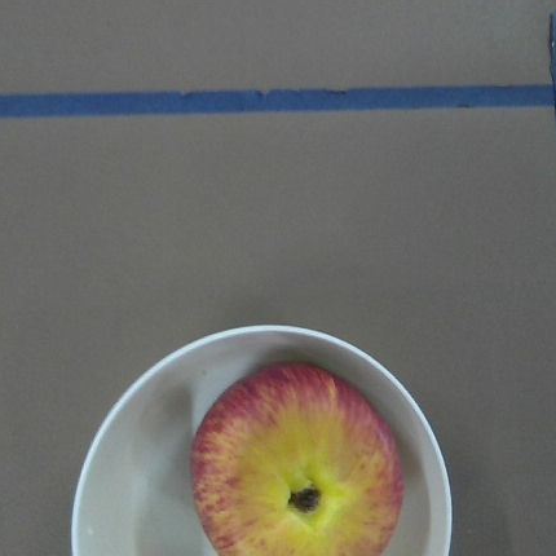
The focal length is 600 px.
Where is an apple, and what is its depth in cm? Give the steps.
Location: (296, 468)
Edge pixels: (190, 459), (398, 459)
Apparent size = 398 − 190 = 208 px
Physical size ≈ 7.4 cm
Distance = focal length × physical size ÷ apparent size = 600 × 7.4 ÷ 208 = 21.3 cm
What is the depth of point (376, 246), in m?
0.252
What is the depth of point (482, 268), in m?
0.256
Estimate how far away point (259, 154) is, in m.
0.252
